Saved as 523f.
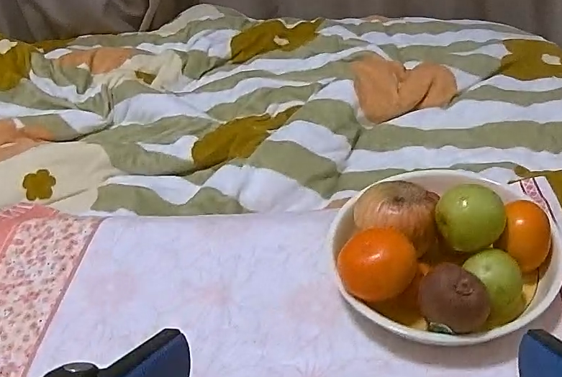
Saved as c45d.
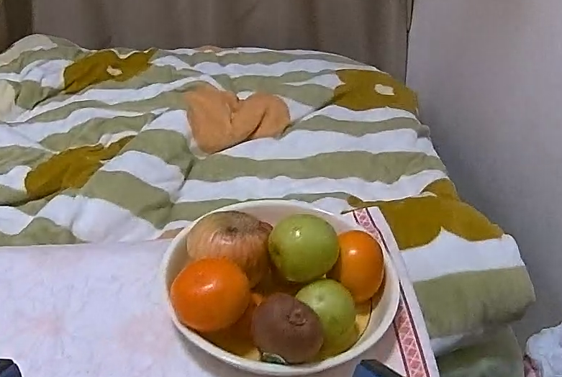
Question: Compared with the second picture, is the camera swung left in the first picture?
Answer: Yes.

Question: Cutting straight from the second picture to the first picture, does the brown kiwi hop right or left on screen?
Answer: Right.

